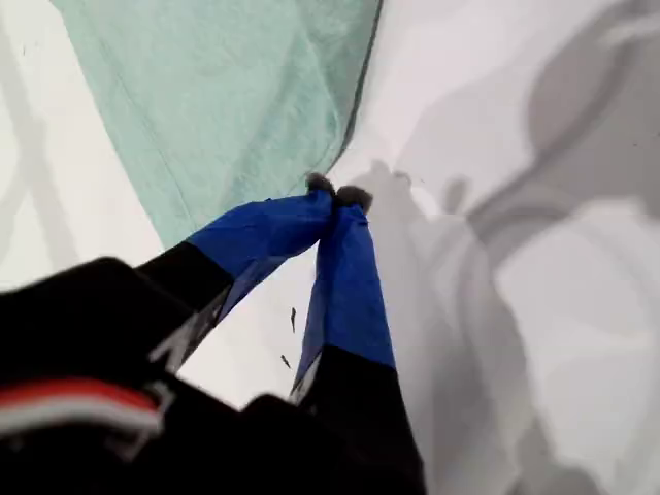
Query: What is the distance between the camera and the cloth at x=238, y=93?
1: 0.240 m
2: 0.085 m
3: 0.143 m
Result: 1: 0.240 m
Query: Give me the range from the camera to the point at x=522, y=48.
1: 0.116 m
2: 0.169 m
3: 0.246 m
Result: 2: 0.169 m
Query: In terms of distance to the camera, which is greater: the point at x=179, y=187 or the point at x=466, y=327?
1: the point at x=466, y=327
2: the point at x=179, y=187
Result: 2: the point at x=179, y=187
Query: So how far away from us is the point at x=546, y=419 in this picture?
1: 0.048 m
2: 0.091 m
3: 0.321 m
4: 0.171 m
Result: 4: 0.171 m
